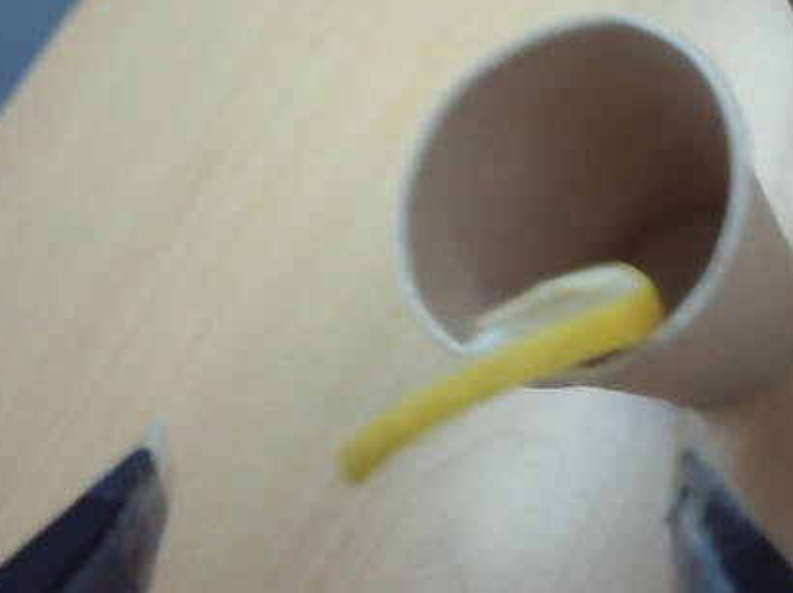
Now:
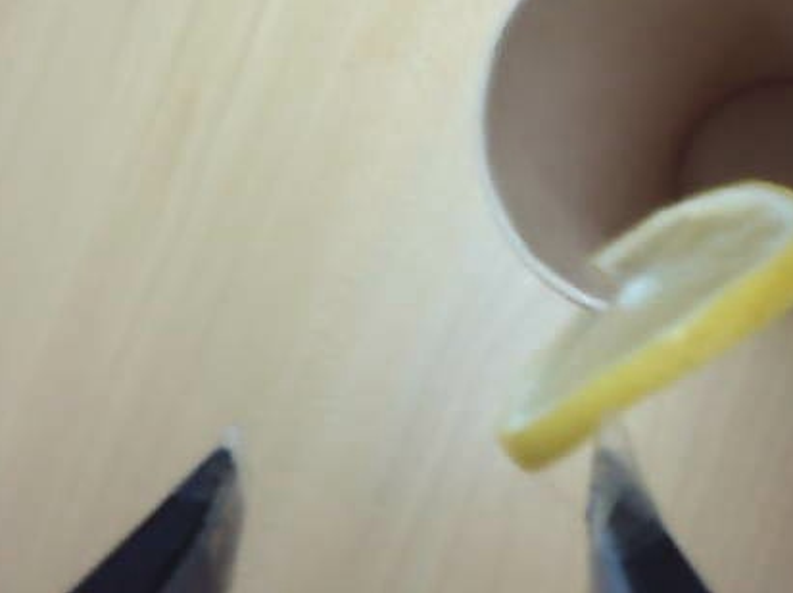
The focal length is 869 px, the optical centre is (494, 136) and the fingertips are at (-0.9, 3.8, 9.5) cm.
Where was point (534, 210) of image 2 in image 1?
[440, 269]
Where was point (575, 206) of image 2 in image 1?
[483, 278]
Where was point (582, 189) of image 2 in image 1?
[501, 267]
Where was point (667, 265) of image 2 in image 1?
[519, 322]
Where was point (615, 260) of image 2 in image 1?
[495, 320]
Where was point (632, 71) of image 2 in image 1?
[564, 173]
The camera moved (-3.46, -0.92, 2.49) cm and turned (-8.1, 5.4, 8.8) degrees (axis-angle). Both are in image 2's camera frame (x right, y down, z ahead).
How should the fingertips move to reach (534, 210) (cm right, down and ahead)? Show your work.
Same point in image 1: (440, 269)
Lens distortion: small
With the camera's turn undone = (440, 269) rotated by (8.1, -5.4, -8.8) degrees = (370, 159)
Shift in x = 370 - 534 = -164 px
Pixels from centre = 370 - 494 = -124 px
Depth = (focal length * move right - pixels from centre * move ahead) / shift = (869 * (-3.46) - (-124) * 2.49) / (-164) = (-3006.74 - (-308.76)) / (-164) = -2697.98 / (-164) = 16.5 cm
Right of the camera = (x - centre x) * depth / focal length = (534 - 494) * 16.5 / 869 = 0.8 cm
Down from the camera = (y - centre y) * depth / focal length = (210 - 136) * 16.5 / 869 = 1.4 cm
From the fingertips = (right, down, depth) - fingertips = (0.8, 1.4, 16.5) - (-0.9, 3.8, 9.5) = (1.7, -2.4, 7.0) cm
Between the fingers? no
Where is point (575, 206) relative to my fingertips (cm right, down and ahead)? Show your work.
Same point in image 1: (483, 278)
Lens distortion: small
With the camera's turn undone = (483, 278) rotated by (8.1, -5.4, -8.8) degrees = (414, 161)
Shift in x = 414 - 575 = -161 px
Pixels from centre = 414 - 494 = -80 px
Depth = (focal length * move right - pixels from centre * move ahead) / shift = (869 * (-3.46) - (-80) * 2.49) / (-161) = (-3006.74 - (-199.2)) / (-161) = -2807.54 / (-161) = 17.4 cm
Right of the camera = (x - centre x) * depth / focal length = (575 - 494) * 17.4 / 869 = 1.6 cm
Down from the camera = (y - centre y) * depth / focal length = (206 - 136) * 17.4 / 869 = 1.4 cm
From the fingertips = (right, down, depth) - fingertips = (1.6, 1.4, 17.4) - (-0.9, 3.8, 9.5) = (2.5, -2.4, 7.9) cm
Between the fingers? no
